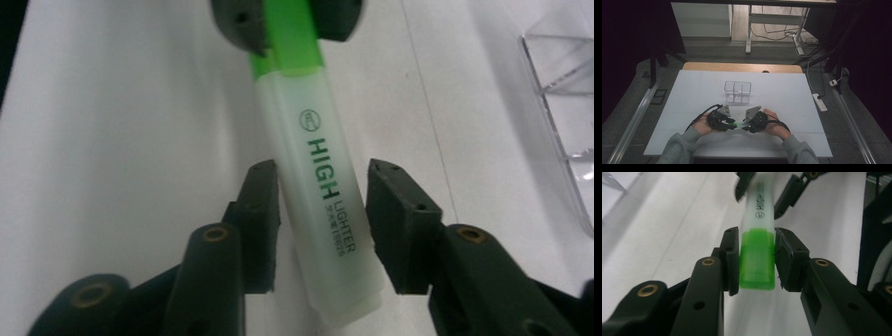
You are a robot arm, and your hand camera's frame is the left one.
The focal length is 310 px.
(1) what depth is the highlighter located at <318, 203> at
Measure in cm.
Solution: Maybe 8.8 cm.
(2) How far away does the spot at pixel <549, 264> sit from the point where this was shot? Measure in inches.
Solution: I'd say 5.6 in.
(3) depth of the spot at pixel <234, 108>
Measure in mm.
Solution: The camera is 146 mm from the spot at pixel <234, 108>.
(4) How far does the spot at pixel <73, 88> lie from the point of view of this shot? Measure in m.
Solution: 0.137 m from the camera.
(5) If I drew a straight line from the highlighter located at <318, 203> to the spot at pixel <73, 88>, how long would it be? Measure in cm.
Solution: It comes to 12.7 cm.
